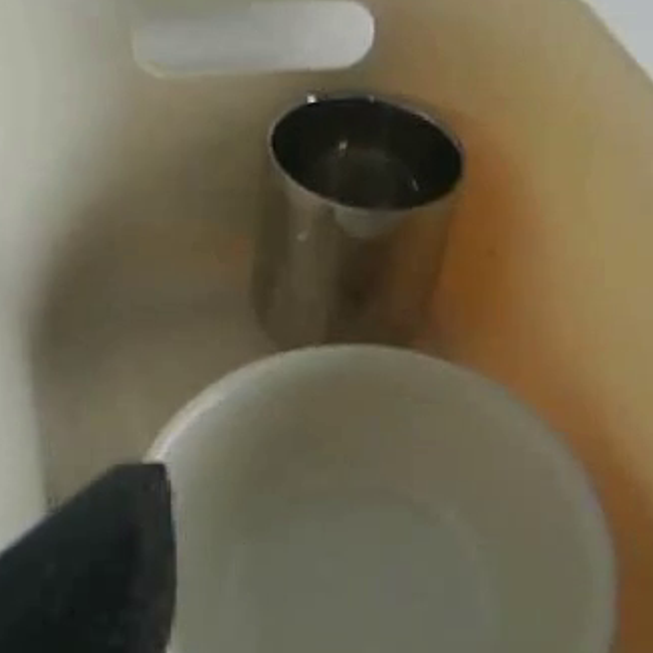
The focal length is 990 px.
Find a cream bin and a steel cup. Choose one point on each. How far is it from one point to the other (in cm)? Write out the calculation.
Cream bin: at (5, 139), depth ~ 26.6 cm
Steel cup: at (354, 242), depth ~ 31.4 cm
Difference across the image ~ 9.3 cm
Depth difference = 31.4 - 26.6 = 4.8 cm
Straight-line distance = sqrt(difference across the image**2 + depth difference**2) = sqrt(9.3**2 + 4.8**2) = 10.5 cm
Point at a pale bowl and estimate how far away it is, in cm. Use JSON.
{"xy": [386, 581], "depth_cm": 27.5}
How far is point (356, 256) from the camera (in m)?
0.318
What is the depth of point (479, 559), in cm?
28.0
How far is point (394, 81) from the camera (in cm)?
34.9
